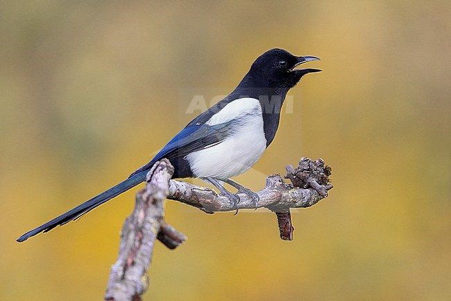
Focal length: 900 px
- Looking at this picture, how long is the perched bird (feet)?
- 1.6 ft
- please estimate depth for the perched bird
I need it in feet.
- 4.0 ft
